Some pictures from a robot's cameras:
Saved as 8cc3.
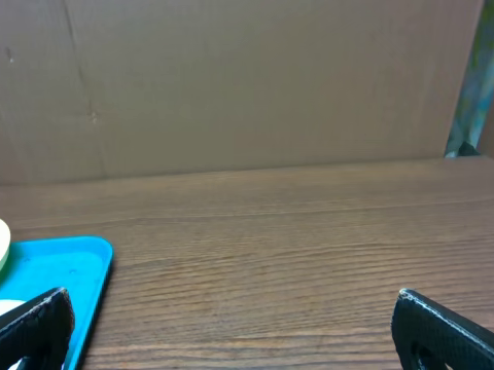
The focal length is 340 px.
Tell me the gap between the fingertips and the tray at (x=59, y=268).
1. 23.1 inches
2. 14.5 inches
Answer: 2
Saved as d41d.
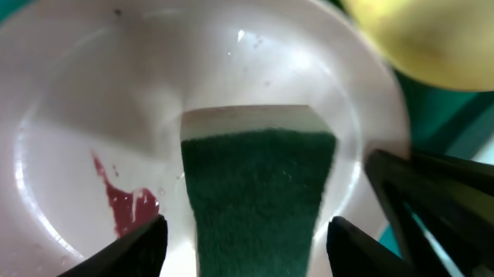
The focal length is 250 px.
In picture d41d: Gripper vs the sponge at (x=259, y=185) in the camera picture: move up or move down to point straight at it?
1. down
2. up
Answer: 2
